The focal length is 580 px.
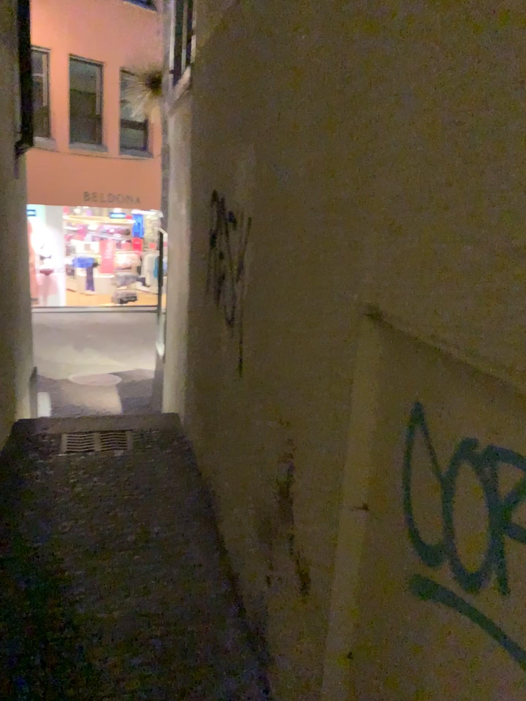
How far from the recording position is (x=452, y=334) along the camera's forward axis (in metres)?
0.98

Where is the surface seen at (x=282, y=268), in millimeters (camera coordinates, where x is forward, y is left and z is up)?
(1897, -66, 242)

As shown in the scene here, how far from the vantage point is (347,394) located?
1464mm

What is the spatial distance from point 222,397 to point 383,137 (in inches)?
76.7

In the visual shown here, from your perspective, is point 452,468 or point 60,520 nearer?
point 452,468

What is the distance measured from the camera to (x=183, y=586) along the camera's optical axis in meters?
2.69

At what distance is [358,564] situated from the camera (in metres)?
1.52

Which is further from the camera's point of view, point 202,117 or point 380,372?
point 202,117

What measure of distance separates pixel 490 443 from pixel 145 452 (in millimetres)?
3481

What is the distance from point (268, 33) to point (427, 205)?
1272mm

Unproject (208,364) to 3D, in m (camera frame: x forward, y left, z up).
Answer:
(3.37, 0.31, -0.12)

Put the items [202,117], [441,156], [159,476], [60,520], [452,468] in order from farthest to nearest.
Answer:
[159,476] > [202,117] > [60,520] > [452,468] > [441,156]

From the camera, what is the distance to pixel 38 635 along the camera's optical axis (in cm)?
236

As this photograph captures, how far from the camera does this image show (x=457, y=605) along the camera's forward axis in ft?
3.60

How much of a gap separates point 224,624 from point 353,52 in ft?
7.16

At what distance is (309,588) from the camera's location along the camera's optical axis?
167 centimetres

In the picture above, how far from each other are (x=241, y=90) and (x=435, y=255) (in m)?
1.73

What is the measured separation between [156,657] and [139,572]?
0.58m

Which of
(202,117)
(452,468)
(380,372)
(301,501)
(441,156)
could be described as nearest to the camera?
(441,156)

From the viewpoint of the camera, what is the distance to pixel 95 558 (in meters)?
2.88

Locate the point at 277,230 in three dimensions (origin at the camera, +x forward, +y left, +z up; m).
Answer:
(1.96, -0.05, 0.38)

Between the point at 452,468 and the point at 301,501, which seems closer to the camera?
the point at 452,468

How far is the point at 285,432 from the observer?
6.37 feet
